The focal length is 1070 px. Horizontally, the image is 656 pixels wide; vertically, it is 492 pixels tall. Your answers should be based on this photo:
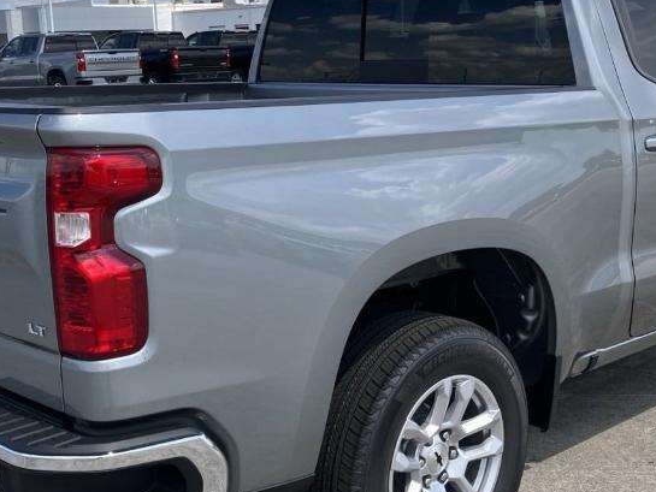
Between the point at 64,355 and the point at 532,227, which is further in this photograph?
the point at 532,227

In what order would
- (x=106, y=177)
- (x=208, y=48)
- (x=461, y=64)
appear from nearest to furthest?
(x=106, y=177)
(x=461, y=64)
(x=208, y=48)

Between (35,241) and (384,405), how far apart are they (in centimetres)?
103

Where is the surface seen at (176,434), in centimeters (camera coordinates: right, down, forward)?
(-35, 44, 248)

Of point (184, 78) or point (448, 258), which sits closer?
point (448, 258)

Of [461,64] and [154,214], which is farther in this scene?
[461,64]

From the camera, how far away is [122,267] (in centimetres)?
239

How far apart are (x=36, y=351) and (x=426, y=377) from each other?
3.51 ft

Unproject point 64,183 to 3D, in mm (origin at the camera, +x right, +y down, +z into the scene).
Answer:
(-582, -138, 2367)

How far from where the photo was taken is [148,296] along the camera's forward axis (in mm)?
2411

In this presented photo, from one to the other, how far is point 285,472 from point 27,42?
1106 inches

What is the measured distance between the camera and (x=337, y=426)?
2867 mm

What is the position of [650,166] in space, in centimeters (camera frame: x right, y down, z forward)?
(114, -28, 376)

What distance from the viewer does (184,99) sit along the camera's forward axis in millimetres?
4963

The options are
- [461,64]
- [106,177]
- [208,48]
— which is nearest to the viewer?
[106,177]

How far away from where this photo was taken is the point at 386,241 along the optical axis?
2.85 metres

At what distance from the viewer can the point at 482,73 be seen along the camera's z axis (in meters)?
3.94

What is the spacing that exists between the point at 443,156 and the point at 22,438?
1.38 metres

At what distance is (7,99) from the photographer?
4.34 meters

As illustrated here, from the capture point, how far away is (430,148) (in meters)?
3.01

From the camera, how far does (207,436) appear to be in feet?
8.40

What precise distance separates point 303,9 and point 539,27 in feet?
4.00

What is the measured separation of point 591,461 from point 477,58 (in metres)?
1.61
